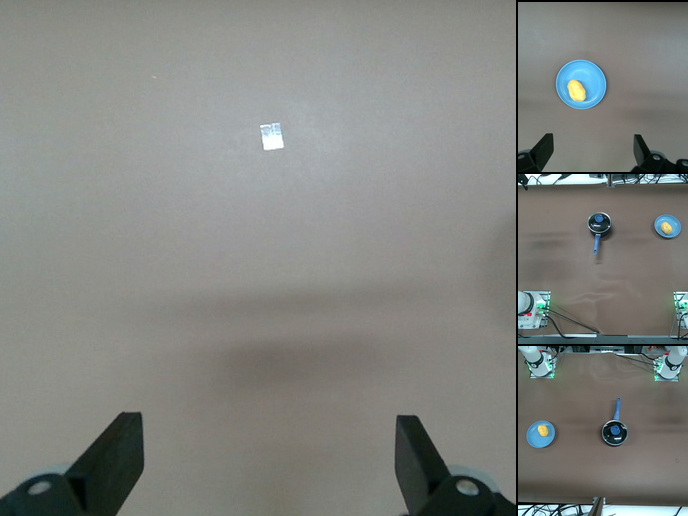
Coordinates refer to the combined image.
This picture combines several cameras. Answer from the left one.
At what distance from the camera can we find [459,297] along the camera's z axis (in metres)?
0.537

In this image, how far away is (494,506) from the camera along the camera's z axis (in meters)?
0.094

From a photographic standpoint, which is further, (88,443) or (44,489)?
(88,443)

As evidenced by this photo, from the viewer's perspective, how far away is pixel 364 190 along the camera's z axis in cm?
53.3

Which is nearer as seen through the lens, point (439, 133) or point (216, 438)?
point (439, 133)

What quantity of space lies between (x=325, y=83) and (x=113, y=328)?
0.414m

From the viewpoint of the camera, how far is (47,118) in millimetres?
557

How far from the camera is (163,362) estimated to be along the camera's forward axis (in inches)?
22.89

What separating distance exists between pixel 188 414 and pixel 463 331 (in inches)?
15.09

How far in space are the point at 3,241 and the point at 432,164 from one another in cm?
55.8

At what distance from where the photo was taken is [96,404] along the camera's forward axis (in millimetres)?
596

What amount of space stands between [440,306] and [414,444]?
460 millimetres

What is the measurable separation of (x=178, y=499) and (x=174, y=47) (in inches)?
23.41

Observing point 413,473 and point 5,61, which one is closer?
point 413,473

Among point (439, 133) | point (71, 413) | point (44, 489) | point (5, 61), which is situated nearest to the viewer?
point (44, 489)

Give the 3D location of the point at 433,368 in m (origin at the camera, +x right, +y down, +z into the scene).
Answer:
(0.234, 0.147, 0.550)

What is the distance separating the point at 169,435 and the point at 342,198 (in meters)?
0.393

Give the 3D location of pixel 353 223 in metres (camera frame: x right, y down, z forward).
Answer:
(0.122, -0.044, 0.538)

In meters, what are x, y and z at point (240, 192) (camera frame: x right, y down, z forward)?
(-0.021, -0.083, 0.546)

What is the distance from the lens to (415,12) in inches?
19.78

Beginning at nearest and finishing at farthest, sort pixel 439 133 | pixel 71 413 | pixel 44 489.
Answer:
pixel 44 489
pixel 439 133
pixel 71 413

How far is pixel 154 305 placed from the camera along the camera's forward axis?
1.881 feet

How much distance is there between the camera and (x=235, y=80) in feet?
1.743
